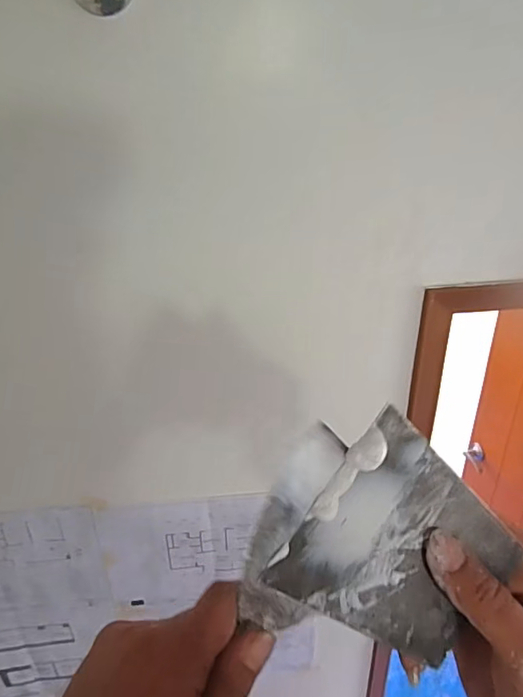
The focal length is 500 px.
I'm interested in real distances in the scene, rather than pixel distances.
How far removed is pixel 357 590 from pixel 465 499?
71 mm

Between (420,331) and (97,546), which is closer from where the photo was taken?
(420,331)

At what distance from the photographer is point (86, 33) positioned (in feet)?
1.787

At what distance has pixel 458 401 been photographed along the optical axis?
2118 millimetres

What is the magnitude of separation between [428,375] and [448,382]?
140.4 cm

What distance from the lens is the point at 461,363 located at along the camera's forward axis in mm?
2067

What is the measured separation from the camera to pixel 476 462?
2088 millimetres

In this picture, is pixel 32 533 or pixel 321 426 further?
pixel 32 533

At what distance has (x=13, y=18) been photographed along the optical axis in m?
0.520

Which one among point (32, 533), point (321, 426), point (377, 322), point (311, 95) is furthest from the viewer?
point (32, 533)

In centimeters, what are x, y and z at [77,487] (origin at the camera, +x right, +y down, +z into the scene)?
(-32.7, 24.6, 87.7)

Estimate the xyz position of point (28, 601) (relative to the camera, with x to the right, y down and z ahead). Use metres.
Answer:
(-0.477, 0.517, 1.016)

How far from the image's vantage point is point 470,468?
2.117 metres

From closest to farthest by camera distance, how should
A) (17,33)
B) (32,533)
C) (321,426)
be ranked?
(321,426), (17,33), (32,533)

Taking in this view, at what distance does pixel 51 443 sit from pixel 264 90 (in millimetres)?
653

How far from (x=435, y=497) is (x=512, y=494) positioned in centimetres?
195.7

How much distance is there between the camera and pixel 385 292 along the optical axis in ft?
2.438

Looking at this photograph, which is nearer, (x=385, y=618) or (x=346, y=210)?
(x=385, y=618)

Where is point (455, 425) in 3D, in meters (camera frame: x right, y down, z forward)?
(0.823, 0.325, 2.141)

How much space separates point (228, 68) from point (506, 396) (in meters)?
1.711

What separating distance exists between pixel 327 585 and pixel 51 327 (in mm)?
654

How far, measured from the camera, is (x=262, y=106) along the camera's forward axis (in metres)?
0.644

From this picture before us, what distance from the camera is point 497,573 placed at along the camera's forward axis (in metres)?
0.252
